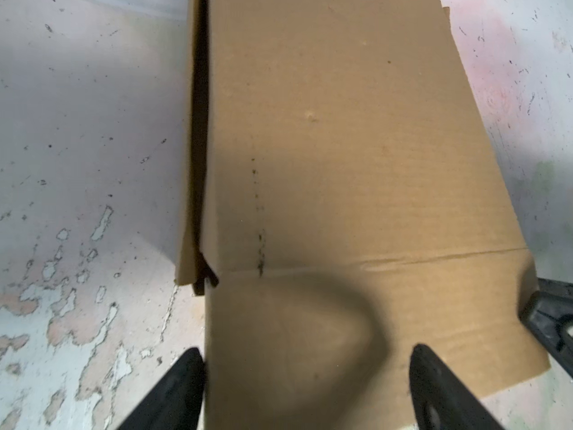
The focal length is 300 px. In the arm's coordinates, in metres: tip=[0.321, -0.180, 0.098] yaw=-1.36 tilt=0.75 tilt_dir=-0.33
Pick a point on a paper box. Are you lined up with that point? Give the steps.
Paper box: at (354, 250)
Where the gripper would land if it went straight down: (302, 360)
Gap right in the image ≈ 0.021 m
Gap up in the image ≈ 0.030 m
Image right, in the arm's axes = (cos(yaw), sin(yaw)) = (cos(-1.36), sin(-1.36)) = (0.209, -0.978)
Image up, in the arm's axes = (-sin(yaw), cos(yaw)) = (0.978, 0.209)
Move = gap right × image right + gap up × image up = 0.021 × (0.209, -0.978) + 0.030 × (0.978, 0.209) = (0.034, -0.014) m
Goal = tip + move = (0.321, -0.180) + (0.034, -0.014) = (0.355, -0.194) m
Distance to move = √(0.034² + (-0.014)²) = 0.037 m
Lined up (within 0.02 m)? 0.037 ≥ 0.02, so no
